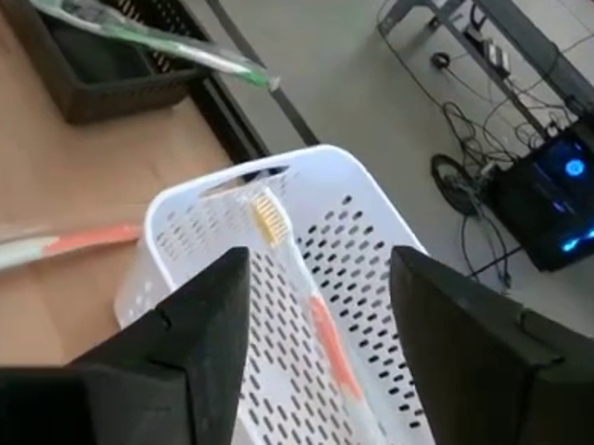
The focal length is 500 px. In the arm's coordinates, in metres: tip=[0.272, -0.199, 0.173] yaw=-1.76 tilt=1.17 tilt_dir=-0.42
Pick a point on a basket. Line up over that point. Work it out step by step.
Basket: at (283, 285)
Going straight down, the gripper lands: below the image
Error right in the image ~ 0.070 m
Error up in the image ~ 0.089 m
Image right, in the arm's axes = (cos(yaw), sin(yaw)) = (cos(-1.76), sin(-1.76)) = (-0.188, -0.982)
Image up, in the arm's axes = (-sin(yaw), cos(yaw)) = (0.982, -0.188)
Move = error right * image right + error up * image up = 0.070 * (-0.188, -0.982) + 0.089 * (0.982, -0.188) = (0.074, -0.085) m
New position = tip + move = (0.272, -0.199) + (0.074, -0.085) = (0.346, -0.284) m
Length of the move = sqrt(0.074**2 + (-0.085)**2) = 0.113 m
Lined up to begin with (within 0.02 m)? 0.113 >= 0.02, so no
